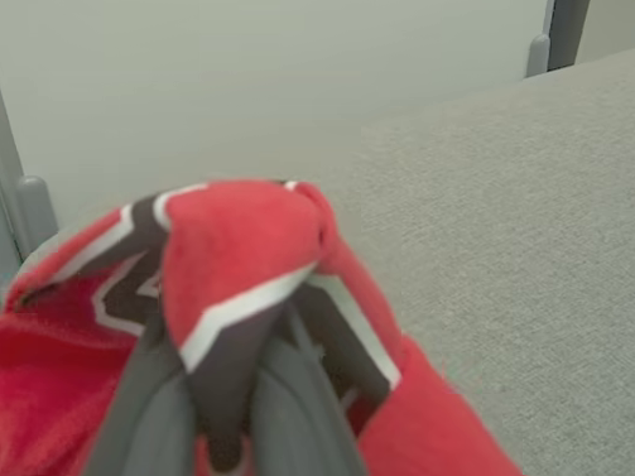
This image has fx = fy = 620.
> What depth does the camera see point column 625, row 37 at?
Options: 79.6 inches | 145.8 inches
79.6 inches
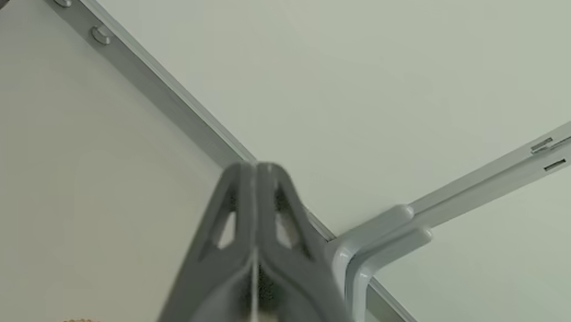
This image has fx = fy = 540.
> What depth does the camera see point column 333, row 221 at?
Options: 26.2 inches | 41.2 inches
41.2 inches
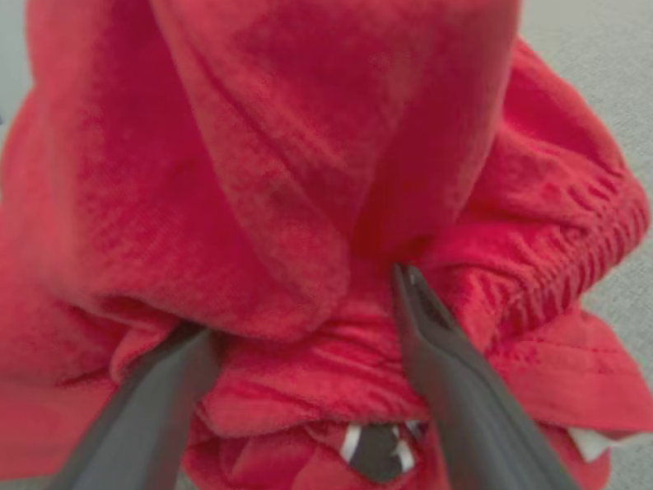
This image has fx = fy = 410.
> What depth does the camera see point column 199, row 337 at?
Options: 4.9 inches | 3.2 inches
3.2 inches
